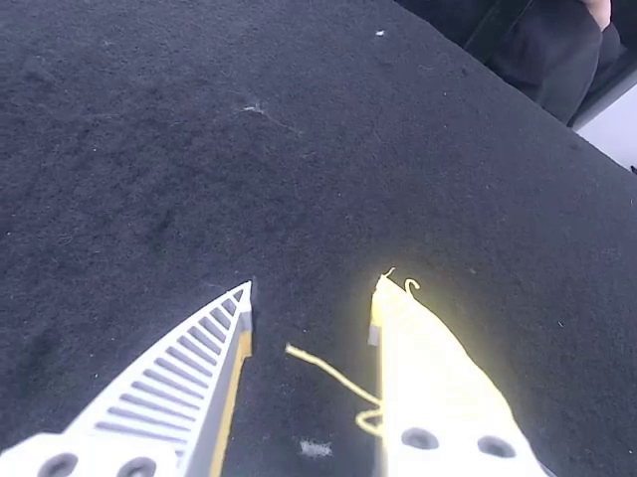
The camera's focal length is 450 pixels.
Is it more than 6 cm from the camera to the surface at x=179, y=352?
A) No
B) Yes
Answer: B
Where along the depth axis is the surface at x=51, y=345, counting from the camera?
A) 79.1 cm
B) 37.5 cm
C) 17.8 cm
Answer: C
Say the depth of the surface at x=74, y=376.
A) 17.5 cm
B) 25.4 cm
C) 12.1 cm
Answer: A
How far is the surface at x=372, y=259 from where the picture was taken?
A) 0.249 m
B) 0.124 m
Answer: A
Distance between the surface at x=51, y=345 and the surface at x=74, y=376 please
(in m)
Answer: 0.015 m
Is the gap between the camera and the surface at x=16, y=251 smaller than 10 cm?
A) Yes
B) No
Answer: B
